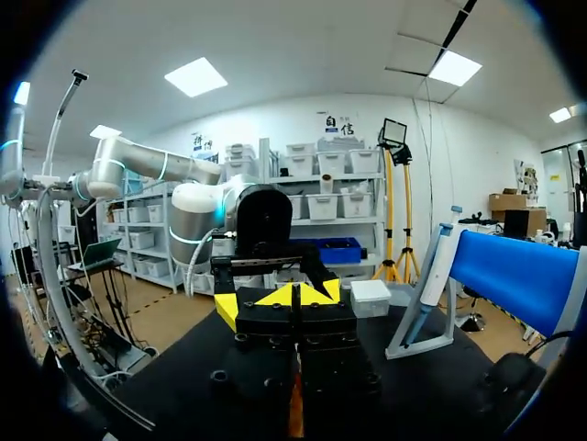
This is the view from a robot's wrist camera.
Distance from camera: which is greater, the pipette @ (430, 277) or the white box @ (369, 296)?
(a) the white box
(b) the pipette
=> (a) the white box
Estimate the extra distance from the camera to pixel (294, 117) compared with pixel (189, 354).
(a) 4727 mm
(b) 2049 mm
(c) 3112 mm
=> (b) 2049 mm
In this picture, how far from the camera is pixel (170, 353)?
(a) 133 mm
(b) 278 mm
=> (b) 278 mm
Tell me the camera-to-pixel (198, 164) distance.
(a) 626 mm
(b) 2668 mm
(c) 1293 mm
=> (a) 626 mm
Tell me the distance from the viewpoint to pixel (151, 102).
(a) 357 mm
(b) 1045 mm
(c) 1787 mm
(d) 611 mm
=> (c) 1787 mm
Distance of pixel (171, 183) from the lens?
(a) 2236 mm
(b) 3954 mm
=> (a) 2236 mm
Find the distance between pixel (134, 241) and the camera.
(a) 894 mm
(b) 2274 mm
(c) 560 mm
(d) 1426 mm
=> (b) 2274 mm
